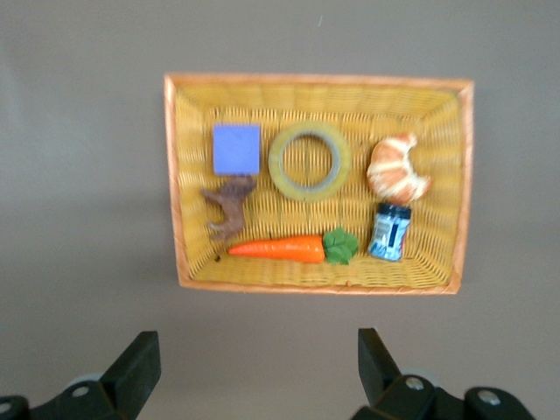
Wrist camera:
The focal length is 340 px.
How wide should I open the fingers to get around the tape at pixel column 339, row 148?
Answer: 11.2 centimetres
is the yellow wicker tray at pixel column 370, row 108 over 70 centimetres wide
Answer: No
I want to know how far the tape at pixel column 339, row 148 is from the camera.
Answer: 46.3 centimetres
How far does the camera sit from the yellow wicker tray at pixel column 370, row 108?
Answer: 47.2 centimetres
